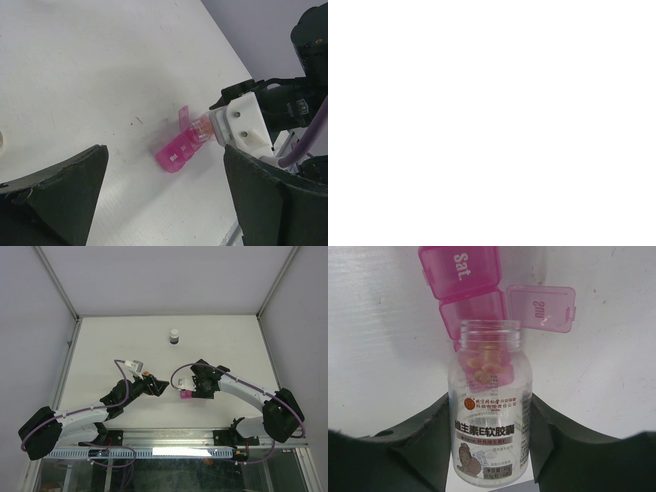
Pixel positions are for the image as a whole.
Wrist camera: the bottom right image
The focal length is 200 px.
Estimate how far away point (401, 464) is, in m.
0.060
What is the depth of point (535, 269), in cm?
13.3
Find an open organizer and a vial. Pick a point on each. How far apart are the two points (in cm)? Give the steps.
Open organizer: at (462, 272), depth ≈ 10.2 cm
Vial: at (490, 399), depth ≈ 10.1 cm
Gap in the image plane ≈ 6.7 cm
Depth gap = 10.2 − 10.1 = 0.1 cm
Distance = √(gap in the image plane² + depth gap²) = √(6.7² + 0.1²) = 6.7 cm
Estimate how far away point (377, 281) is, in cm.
11.7
